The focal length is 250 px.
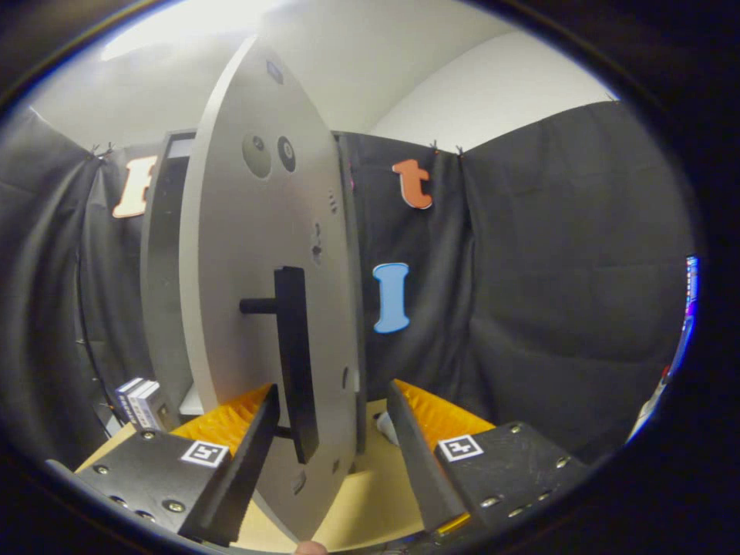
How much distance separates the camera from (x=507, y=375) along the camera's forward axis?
35.51 inches

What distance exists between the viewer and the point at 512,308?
934mm

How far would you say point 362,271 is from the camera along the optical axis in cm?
100.9

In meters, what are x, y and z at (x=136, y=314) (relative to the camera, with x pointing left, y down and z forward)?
(0.793, 0.137, 0.581)

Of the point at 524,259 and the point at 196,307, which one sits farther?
the point at 524,259

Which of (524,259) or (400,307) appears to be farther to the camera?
(400,307)

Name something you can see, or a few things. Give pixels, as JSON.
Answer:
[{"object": "light wooden tabletop", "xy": [366, 501]}, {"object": "pale grey cabinet", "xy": [163, 309]}]

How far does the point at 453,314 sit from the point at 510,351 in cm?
34.7

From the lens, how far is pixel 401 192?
3.491 feet

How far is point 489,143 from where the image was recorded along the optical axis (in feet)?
3.150

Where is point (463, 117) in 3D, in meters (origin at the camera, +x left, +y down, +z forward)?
(-0.611, -1.101, 1.152)

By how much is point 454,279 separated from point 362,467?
3.118 ft

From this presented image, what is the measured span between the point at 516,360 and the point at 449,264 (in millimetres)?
578

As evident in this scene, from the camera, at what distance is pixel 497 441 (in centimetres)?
6.8

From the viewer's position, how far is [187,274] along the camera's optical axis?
0.102m

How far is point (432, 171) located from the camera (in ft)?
3.740

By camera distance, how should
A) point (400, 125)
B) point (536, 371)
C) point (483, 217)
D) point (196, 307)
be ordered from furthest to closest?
1. point (400, 125)
2. point (483, 217)
3. point (536, 371)
4. point (196, 307)

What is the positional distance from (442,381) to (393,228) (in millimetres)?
896
